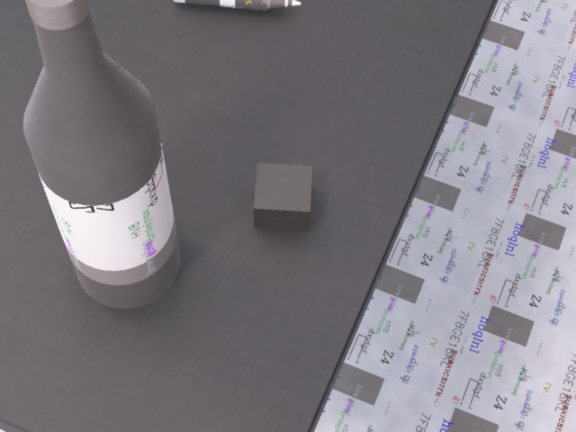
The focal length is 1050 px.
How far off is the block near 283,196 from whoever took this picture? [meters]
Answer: Roughly 0.763 metres from the viewpoint.
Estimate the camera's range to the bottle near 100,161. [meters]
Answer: Maybe 0.585 metres.
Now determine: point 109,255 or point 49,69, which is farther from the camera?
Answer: Point 109,255 is deeper.
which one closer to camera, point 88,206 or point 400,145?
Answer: Point 88,206 is in front.
